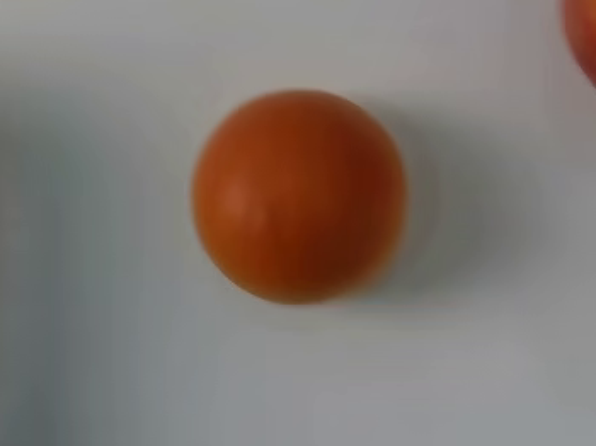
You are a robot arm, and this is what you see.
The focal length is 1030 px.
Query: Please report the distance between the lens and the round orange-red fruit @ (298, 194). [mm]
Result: 315mm.
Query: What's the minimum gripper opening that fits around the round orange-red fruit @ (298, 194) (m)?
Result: 0.068m.
